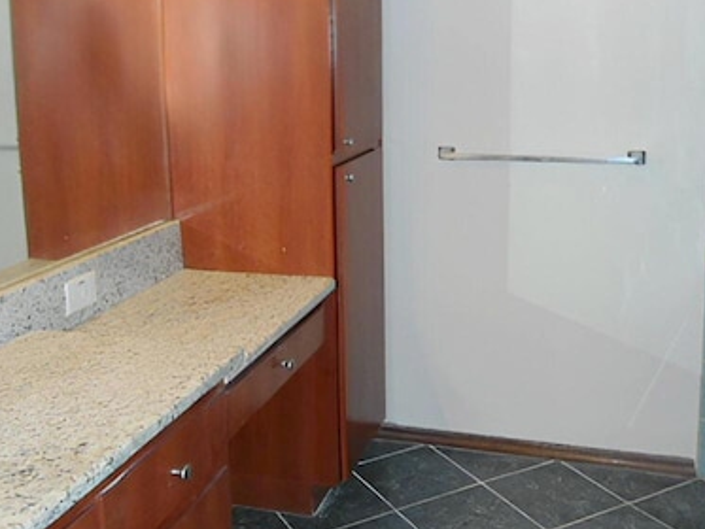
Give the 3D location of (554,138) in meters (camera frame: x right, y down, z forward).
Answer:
(0.65, -0.41, 2.88)

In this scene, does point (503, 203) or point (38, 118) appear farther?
point (503, 203)

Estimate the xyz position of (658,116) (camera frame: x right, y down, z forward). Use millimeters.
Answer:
(953, -461, 2761)

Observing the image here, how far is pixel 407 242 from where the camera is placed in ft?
10.2

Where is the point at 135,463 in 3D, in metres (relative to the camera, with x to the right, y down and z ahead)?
(-0.35, 0.32, 1.50)

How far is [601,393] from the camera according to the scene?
3.03m

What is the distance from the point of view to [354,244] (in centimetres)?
271

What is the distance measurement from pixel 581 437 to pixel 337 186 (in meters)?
1.27

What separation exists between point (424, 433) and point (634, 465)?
718mm

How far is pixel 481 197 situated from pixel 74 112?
136cm

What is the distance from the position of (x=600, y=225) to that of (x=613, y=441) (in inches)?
29.1

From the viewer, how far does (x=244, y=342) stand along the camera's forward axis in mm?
1982

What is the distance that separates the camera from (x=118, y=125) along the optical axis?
7.81ft

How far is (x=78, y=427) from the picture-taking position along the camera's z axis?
4.95 ft

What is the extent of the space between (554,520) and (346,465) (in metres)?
0.64

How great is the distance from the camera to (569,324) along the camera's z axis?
3.01 meters

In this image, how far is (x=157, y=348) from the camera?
1.93 meters

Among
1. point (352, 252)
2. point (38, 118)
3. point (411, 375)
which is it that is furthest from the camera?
point (411, 375)

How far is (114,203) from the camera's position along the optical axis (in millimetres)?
2380

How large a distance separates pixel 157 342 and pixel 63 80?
703 millimetres

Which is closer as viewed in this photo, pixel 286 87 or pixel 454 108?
pixel 286 87

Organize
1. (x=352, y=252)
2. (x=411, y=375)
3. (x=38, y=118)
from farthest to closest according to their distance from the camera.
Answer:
(x=411, y=375) → (x=352, y=252) → (x=38, y=118)

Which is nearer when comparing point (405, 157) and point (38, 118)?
point (38, 118)
